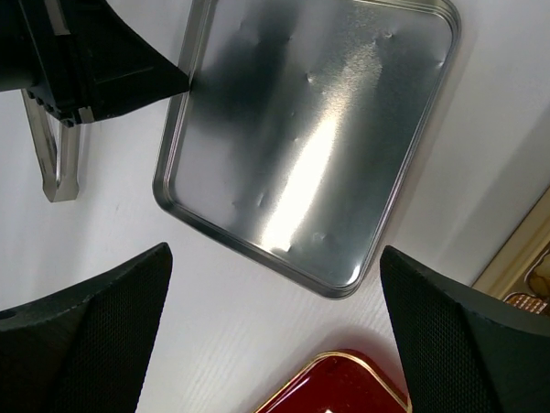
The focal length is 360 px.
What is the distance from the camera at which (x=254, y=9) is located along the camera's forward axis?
0.246m

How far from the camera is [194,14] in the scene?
10.67 inches

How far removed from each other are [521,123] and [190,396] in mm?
325

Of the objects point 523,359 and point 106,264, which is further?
point 106,264

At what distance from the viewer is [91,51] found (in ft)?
0.684

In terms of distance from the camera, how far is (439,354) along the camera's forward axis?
91mm

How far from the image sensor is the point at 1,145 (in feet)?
1.413

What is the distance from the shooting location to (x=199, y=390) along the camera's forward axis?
314 mm

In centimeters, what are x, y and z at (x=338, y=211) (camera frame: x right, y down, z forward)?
(4.1, 0.4, 23.2)

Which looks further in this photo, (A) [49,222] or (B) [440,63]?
(A) [49,222]

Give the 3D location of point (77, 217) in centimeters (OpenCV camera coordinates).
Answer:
(-20.4, 1.1, 37.2)

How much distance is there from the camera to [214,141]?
0.900ft

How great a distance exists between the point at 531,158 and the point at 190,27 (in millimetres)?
245

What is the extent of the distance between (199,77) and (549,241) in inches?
9.61

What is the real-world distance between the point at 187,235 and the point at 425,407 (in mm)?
233

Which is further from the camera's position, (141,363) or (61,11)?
(61,11)

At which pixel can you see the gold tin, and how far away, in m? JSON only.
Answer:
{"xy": [536, 247], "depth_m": 0.155}

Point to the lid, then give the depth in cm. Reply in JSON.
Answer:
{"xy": [307, 146], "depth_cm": 23.8}

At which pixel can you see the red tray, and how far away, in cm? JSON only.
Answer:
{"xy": [326, 396], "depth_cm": 25.0}

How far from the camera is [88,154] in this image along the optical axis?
35.2cm
